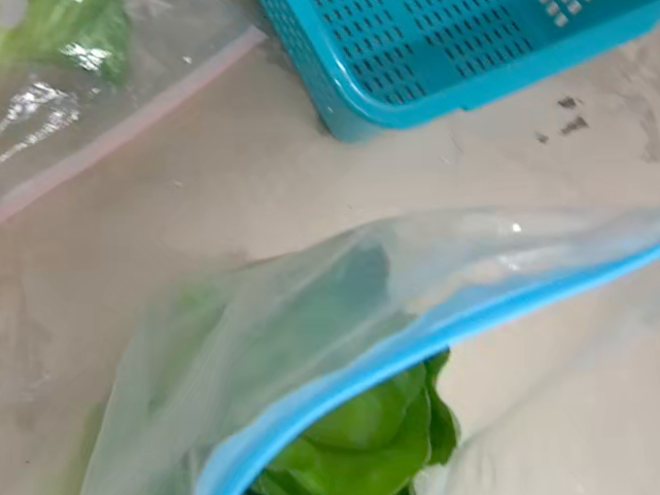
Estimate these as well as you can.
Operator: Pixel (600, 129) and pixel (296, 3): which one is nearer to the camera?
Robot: pixel (296, 3)
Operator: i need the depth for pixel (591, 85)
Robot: 21.8 in
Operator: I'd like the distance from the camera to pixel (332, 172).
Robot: 18.7 in
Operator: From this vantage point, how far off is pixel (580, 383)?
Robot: 18.7 in
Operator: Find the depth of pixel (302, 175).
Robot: 18.5 in
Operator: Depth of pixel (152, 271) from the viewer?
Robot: 16.7 in
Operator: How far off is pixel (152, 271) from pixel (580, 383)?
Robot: 10.8 in
